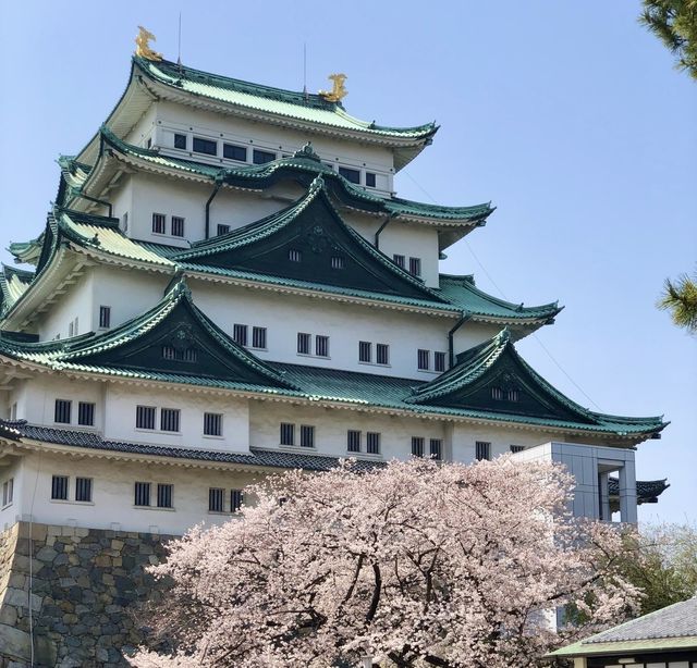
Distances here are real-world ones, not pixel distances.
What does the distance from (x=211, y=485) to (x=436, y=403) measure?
988 centimetres

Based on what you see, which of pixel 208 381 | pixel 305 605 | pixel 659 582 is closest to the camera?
pixel 305 605

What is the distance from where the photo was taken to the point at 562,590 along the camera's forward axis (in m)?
33.4

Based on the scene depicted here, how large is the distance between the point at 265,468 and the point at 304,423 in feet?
13.4

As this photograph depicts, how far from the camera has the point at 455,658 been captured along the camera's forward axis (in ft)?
103

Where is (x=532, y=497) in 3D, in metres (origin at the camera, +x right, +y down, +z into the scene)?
(5.16, 4.61, 35.59)

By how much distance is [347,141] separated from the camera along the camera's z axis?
5769 centimetres

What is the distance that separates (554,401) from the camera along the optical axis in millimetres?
51531

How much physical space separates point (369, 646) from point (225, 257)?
21.4m

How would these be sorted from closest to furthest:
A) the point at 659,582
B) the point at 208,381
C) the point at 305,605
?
the point at 305,605
the point at 659,582
the point at 208,381

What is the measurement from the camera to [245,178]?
51094mm

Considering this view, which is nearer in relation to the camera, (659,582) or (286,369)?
(659,582)

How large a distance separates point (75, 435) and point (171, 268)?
7.96m

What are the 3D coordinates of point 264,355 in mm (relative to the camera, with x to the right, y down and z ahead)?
(-3309, 833, 49625)

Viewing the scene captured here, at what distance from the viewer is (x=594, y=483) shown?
4506 cm

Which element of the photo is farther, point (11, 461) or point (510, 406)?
point (510, 406)

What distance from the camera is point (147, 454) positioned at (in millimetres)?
42062

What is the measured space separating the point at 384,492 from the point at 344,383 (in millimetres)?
17504

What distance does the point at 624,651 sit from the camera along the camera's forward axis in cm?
2911

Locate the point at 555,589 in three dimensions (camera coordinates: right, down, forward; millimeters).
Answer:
(5481, 6747, 33438)

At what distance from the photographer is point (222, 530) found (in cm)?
3500

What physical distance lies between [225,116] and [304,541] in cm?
2711
